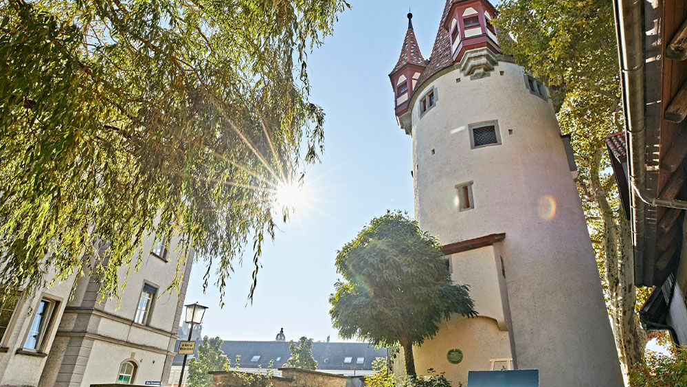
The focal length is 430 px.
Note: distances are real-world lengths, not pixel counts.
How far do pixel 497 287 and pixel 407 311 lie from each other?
10.2 ft

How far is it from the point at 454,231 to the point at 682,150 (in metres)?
8.76

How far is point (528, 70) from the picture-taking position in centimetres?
1435

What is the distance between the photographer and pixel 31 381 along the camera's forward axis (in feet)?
43.3

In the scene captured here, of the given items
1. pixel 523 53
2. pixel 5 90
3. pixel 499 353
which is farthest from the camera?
pixel 523 53

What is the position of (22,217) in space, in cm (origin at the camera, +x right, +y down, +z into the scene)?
(-335, 25, 472)

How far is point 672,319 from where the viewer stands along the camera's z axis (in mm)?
13790

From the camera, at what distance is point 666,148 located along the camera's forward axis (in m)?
5.33

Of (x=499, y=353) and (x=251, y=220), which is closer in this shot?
(x=251, y=220)

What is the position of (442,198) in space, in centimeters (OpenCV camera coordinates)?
(352, 19, 1493)

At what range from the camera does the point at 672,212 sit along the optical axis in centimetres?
696

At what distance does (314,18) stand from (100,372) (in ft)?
47.0

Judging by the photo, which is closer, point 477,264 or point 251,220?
point 251,220

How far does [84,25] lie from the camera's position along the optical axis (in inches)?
193

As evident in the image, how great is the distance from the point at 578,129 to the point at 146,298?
1796cm

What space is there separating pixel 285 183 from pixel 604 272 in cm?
1630

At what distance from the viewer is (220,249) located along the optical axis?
590 cm

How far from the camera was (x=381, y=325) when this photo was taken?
10501 mm

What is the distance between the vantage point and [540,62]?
1381 centimetres

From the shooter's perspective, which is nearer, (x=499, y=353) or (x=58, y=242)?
(x=58, y=242)

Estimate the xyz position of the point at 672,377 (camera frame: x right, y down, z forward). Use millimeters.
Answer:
(4369, 2429, 5498)

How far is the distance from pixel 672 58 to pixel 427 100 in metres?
14.4

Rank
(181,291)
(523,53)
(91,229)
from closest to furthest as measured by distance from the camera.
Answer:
(91,229), (523,53), (181,291)
